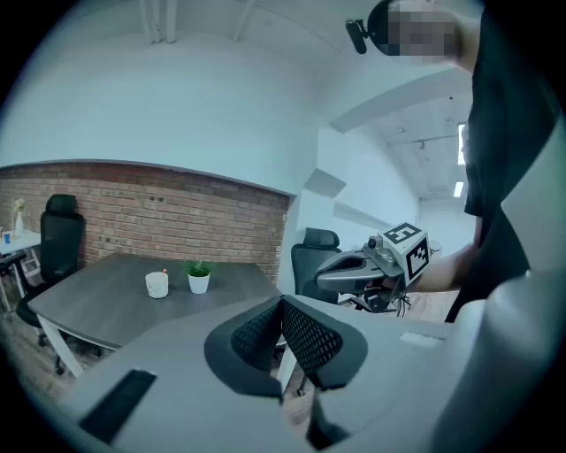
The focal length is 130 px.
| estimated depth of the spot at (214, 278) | 0.726 m. |
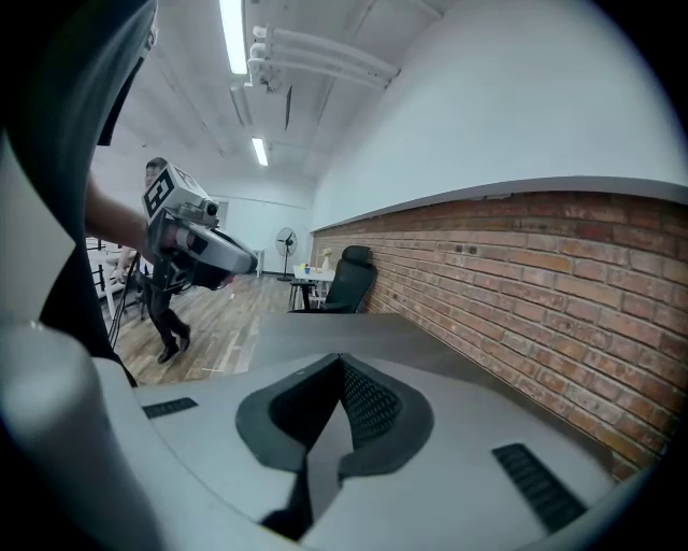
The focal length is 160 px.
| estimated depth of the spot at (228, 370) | 1.068 m. |
